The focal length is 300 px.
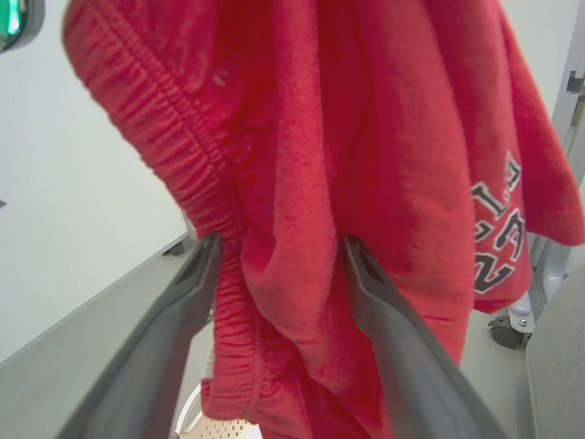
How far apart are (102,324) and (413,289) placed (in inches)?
35.77

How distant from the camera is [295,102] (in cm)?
8.7

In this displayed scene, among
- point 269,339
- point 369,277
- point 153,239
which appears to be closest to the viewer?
point 369,277

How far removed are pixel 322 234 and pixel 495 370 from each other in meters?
0.680

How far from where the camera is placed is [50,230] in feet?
2.123

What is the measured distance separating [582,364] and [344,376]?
36.9 centimetres

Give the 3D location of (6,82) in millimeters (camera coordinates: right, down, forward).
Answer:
(-555, -268, 521)

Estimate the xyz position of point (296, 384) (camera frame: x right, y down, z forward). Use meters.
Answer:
(0.002, 0.070, 0.127)

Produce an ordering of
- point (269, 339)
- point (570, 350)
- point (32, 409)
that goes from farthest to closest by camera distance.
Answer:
point (32, 409) → point (570, 350) → point (269, 339)

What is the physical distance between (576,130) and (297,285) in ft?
2.392

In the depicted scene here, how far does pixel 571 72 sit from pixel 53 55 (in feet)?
3.287

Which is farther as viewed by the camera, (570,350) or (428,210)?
(570,350)

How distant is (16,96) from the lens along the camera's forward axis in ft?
1.771

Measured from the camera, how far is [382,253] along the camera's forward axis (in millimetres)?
112

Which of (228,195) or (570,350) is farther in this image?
(570,350)

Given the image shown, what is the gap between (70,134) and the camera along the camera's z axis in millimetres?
645

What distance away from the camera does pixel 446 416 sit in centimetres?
5.6

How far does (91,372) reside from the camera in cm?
64.3

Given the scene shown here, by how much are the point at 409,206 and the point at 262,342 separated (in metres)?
0.076

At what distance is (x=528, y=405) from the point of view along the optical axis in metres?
0.527

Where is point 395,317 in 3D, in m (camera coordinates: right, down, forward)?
(0.026, 0.025, 0.077)

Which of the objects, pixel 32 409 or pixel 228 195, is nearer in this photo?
pixel 228 195

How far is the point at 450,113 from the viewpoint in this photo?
0.094 metres
